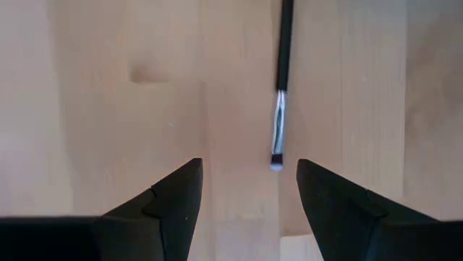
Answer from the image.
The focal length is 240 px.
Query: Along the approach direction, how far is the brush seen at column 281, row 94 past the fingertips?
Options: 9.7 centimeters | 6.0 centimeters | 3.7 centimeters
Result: 6.0 centimeters
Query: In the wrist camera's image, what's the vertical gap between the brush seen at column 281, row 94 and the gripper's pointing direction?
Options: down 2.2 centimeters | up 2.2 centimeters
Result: up 2.2 centimeters
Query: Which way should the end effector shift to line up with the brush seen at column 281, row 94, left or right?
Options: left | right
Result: right
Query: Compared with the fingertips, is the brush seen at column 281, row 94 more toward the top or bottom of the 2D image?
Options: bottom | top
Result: top
